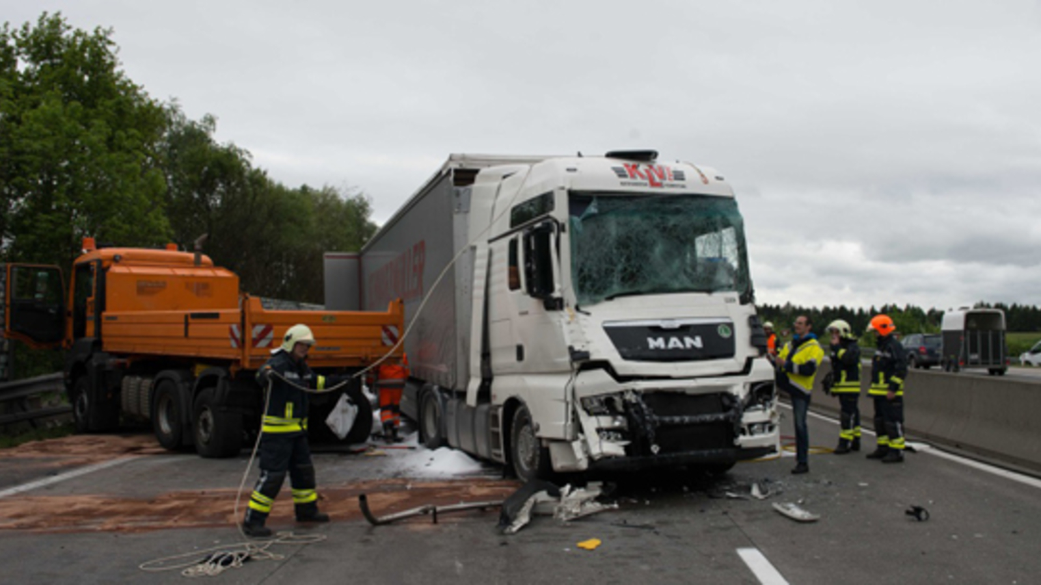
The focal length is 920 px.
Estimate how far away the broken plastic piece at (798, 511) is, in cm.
732.8
